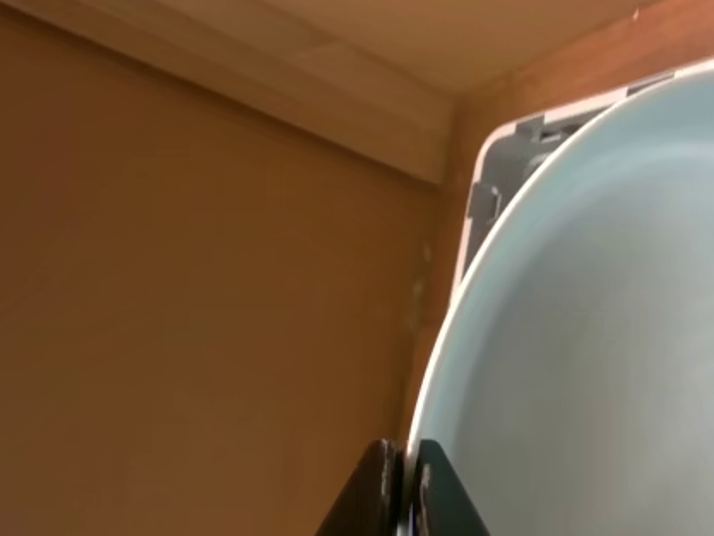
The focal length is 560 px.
Can you see whether the surface at (0,40) or the surface at (476,283) is farther from the camera? Answer in a sentence.

Of the surface at (0,40) and the surface at (476,283), the one with the larger depth is the surface at (0,40).

Estimate depth: the surface at (88,50). Answer in a sentence.

The scene depth at the surface at (88,50) is 505 mm.

Work out how far the surface at (146,439) is from the camera's viewpoint. Answer in a sentence.

The scene depth at the surface at (146,439) is 486 mm.

What is the true 3D distance from the surface at (43,161) to the surface at (333,45)? Answer in a sentence.

The segment joining the surface at (43,161) and the surface at (333,45) has a length of 303 mm.

40 mm — is the surface at (709,422) closer than that to the camera? True or false?

False

